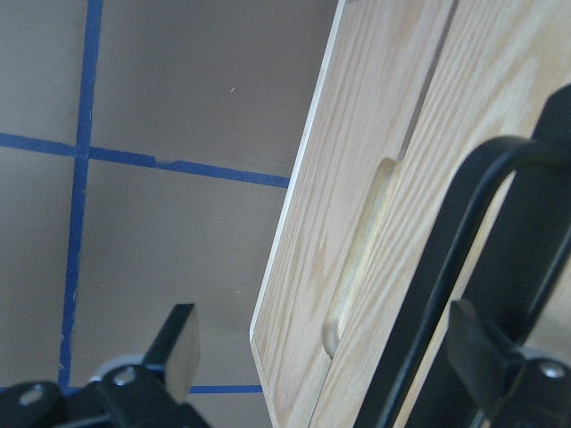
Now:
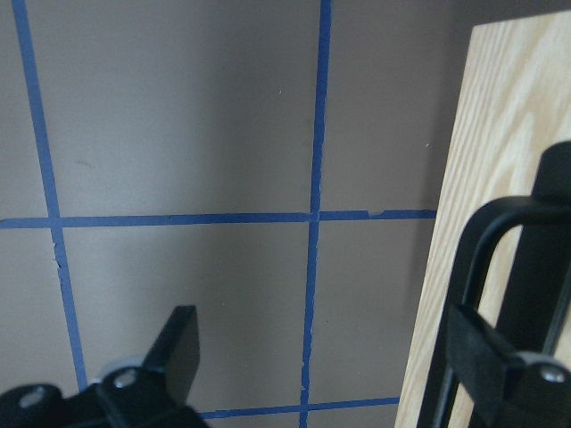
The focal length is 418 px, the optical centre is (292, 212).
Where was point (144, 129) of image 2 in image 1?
out of view
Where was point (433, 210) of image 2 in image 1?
[236, 171]
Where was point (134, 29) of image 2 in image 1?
out of view
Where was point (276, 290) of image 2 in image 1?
[26, 239]
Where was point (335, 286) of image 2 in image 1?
[108, 245]
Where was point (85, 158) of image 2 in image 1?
out of view
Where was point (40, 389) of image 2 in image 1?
on the gripper
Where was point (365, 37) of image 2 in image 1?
out of view
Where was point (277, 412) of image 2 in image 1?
hidden
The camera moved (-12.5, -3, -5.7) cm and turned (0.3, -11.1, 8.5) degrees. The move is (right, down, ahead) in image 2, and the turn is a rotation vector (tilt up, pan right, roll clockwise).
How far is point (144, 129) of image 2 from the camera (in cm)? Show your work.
Same point in image 1: out of view, so can't triangulate
Depth by eye ≈ 36.1 cm
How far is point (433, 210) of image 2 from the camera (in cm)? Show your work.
Same point in image 1: (236, 171)
Lens distortion: small
With the camera's turn undone = (236, 171) rotated by (-0.3, 11.1, -8.5) degrees = (312, 176)
Disparity in x = 312 - 433 = -121 px
Pixels from centre = 312 - 292 = 20 px
Depth = (focal length · move right - pixels from centre · move ahead) / disparity = (418 · (-12.5) - 20 · (-5.7)) / (-121) = (-5225 - (-114)) / (-121) = -5111 / (-121) = 42.2 cm
